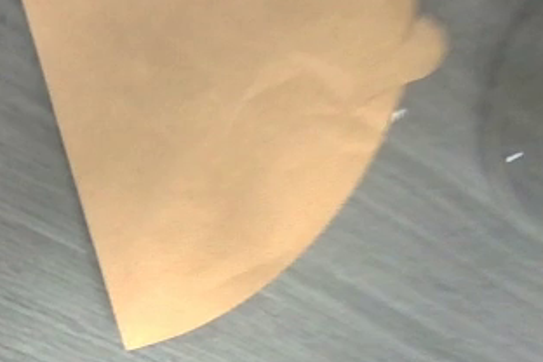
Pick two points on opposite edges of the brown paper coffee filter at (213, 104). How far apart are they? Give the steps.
True size ~ 12.0 cm
Edges: (65, 145), (443, 42)
Apparent size = sqrt((443 - 65)**2 + (145 - 42)**2) = 392 px
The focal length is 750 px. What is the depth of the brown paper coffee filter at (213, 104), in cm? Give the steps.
Distance from the camera = focal length * true size / apparent size = 750 * 12.0 / 392 = 23.0 cm
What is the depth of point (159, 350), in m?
0.244
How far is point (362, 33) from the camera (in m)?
0.224
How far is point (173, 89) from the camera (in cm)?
21.2
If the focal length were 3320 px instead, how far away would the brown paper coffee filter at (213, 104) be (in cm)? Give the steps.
Distance from the camera = focal length * true size / apparent size = 3320 * 12.0 / 392 = 101.6 cm
